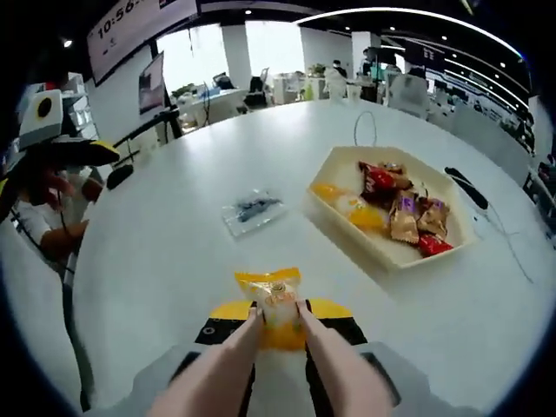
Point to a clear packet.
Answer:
(252, 211)

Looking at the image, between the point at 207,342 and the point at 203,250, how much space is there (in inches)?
5.17

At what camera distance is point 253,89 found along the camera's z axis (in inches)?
75.76

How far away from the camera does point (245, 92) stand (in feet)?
5.84

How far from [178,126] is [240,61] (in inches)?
174.91

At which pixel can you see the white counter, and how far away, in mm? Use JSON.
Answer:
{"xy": [156, 261], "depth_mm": 170}

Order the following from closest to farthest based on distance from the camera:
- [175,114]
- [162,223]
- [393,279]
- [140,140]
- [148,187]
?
[393,279] < [162,223] < [148,187] < [140,140] < [175,114]

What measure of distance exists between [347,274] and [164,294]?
0.17 metres

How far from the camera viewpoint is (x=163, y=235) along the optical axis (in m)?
0.20

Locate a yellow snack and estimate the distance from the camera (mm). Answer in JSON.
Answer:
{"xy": [274, 303], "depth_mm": 112}

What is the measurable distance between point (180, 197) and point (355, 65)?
6238 millimetres

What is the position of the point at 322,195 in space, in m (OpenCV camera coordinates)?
(0.042, -0.020, 0.182)

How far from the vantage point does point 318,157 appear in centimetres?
29.5

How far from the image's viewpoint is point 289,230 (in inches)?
7.41

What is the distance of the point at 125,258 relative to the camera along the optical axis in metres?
0.17

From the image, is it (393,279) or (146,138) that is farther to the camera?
(146,138)

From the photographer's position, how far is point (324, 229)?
185 mm

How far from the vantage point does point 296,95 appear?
379.9 cm

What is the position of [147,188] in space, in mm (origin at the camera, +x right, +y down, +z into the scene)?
(-264, -53, 290)

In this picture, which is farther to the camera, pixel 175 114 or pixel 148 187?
pixel 175 114
